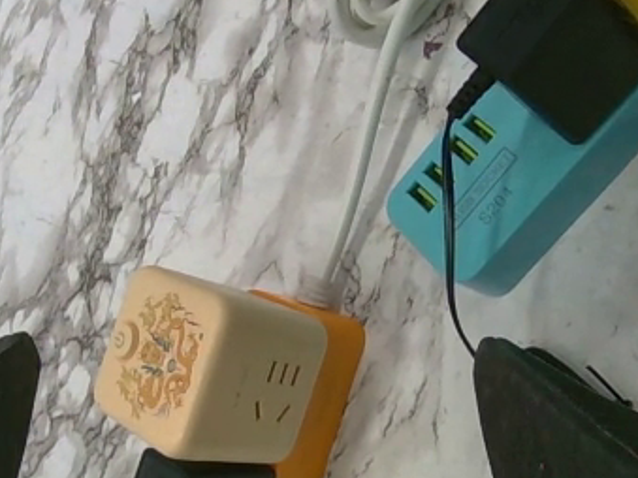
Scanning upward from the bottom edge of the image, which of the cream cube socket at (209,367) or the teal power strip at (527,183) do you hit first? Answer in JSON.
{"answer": "the cream cube socket"}
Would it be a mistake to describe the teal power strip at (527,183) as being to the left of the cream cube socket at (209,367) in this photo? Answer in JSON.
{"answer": "yes"}
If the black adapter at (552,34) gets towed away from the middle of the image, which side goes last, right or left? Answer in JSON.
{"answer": "left"}
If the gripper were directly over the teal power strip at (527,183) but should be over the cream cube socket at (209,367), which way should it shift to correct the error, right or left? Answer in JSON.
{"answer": "left"}
